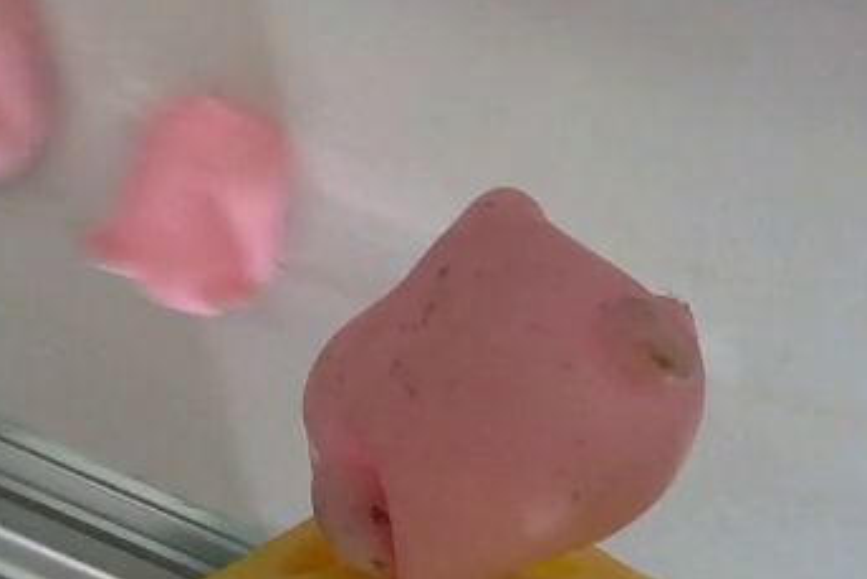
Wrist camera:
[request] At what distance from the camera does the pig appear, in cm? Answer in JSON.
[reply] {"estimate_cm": 7.4}
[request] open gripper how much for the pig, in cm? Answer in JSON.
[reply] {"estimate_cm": 3.1}
